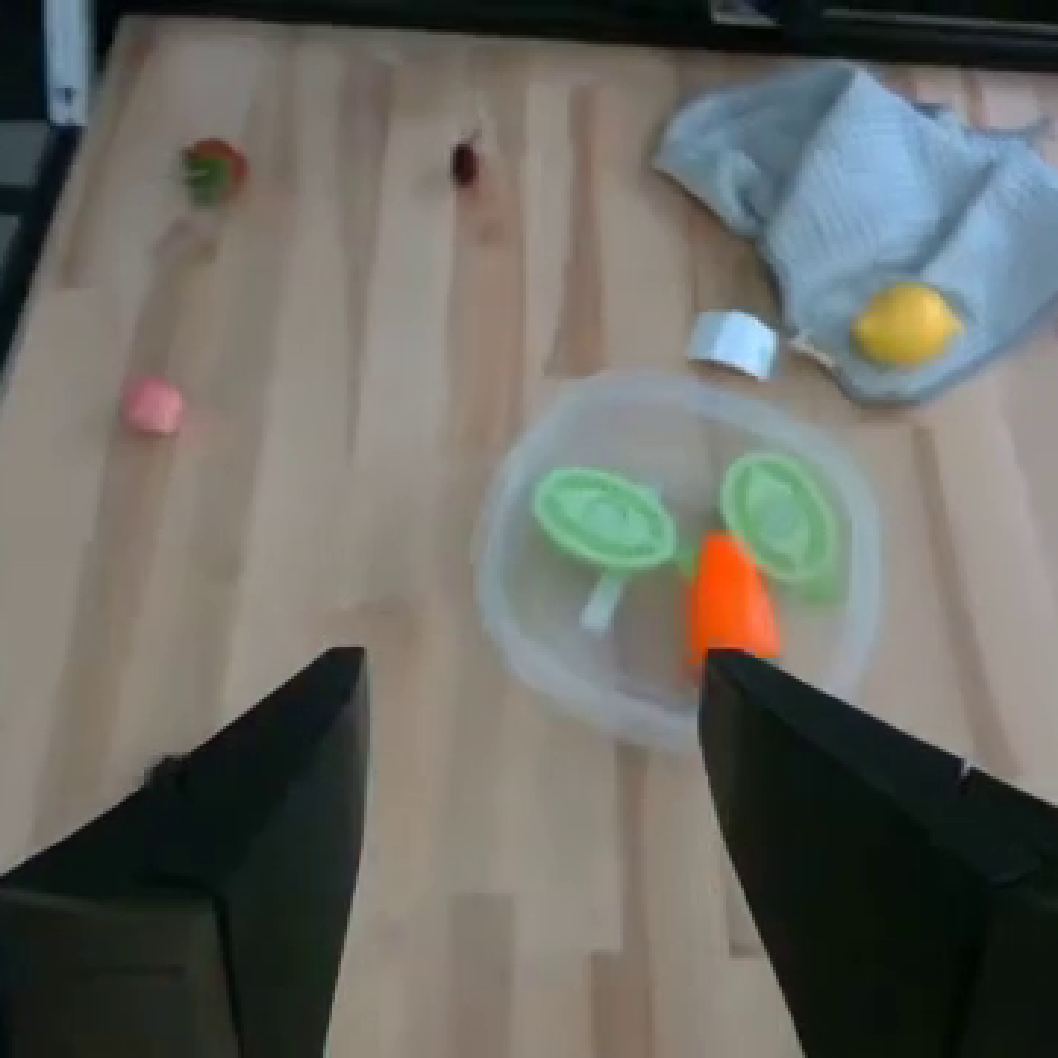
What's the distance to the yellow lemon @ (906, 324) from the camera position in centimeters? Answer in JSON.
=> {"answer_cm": 51.0}
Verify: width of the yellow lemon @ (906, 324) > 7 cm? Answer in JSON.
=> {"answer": false}
